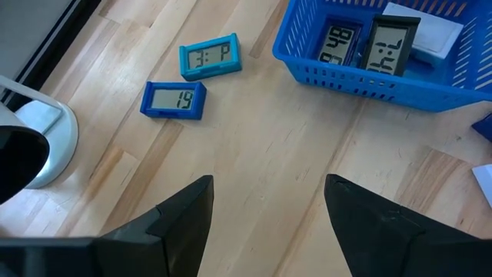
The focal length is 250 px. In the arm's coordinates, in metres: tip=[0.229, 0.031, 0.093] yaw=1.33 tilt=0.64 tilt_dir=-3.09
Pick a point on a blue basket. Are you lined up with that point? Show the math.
Blue basket: pixel (438, 89)
Going straight down, the gripper lands at: (287, 195)
Gap right in the image ≈ 0.102 m
Gap up in the image ≈ 0.063 m
Image right, in the arm's axes = (cos(yaw), sin(yaw)) = (cos(1.33), sin(1.33)) = (0.238, 0.971)
Image up, in the arm's axes = (-sin(yaw), cos(yaw)) = (-0.971, 0.238)
Move = gap right · image right + gap up · image up = 0.102 · (0.238, 0.971) + 0.063 · (-0.971, 0.238) = (-0.037, 0.114) m
Target = tip + move = (0.229, 0.031) + (-0.037, 0.114) = (0.192, 0.145) m
Length of the move = √((-0.037)² + 0.114²) = 0.120 m
Lined up (within 0.02 m)? 0.120 ≥ 0.02, so no
